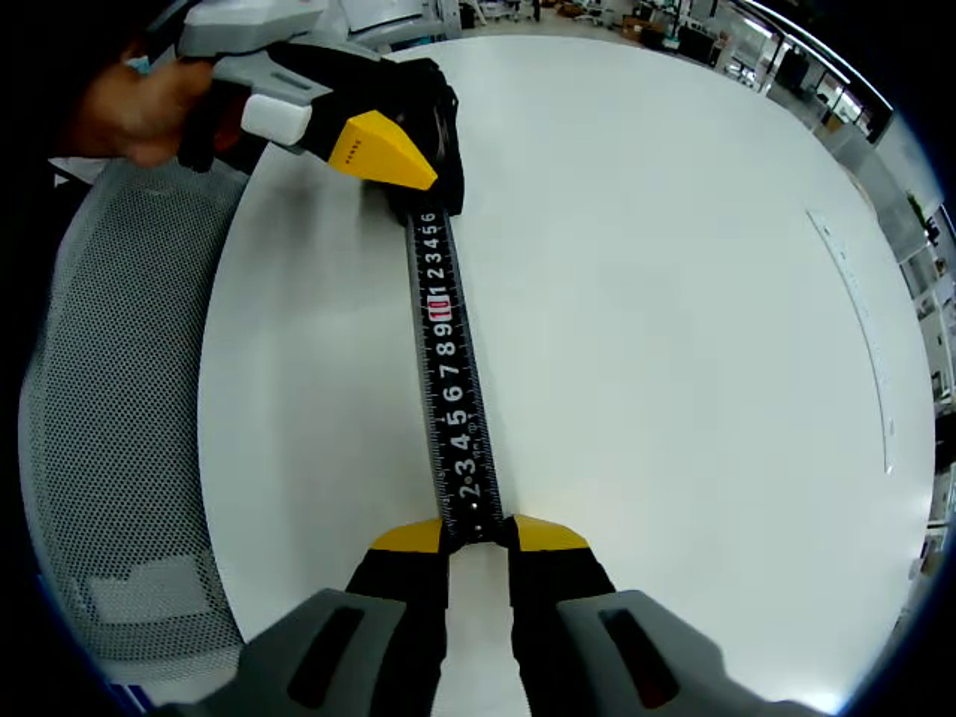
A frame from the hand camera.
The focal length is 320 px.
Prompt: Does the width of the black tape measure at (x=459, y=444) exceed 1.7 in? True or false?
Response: false

